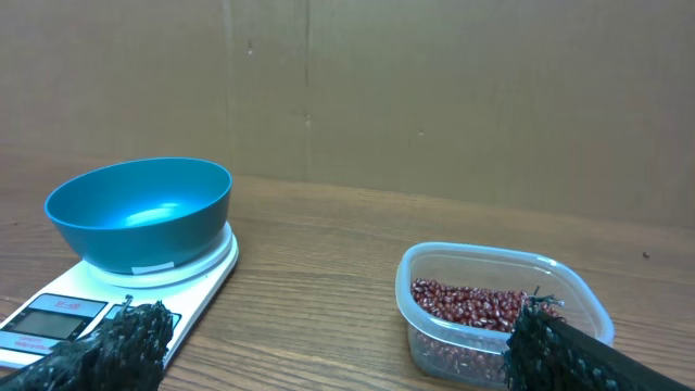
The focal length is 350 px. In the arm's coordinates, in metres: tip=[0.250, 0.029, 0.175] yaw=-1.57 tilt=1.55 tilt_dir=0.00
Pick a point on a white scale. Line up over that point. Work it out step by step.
White scale: pixel (80, 300)
Going straight down, the gripper lands: below the picture
Error right in the picture: about -0.233 m
Error up in the picture: about 0.177 m
Picture right, in the arm's axes = (cos(yaw), sin(yaw)) = (cos(-1.57), sin(-1.57)) = (0.001, -1.000)
Picture up, in the arm's axes = (-sin(yaw), cos(yaw)) = (1.000, 0.001)
Move = error right * picture right + error up * picture up = -0.233 * (0.001, -1.000) + 0.177 * (1.000, 0.001) = (0.177, 0.233) m
Target = tip + move = (0.250, 0.029) + (0.177, 0.233) = (0.427, 0.262) m
Distance to move = sqrt(0.177^2 + 0.233^2) = 0.293 m
Lined up before the move (within 0.02 m)? 0.293 >= 0.02, so no
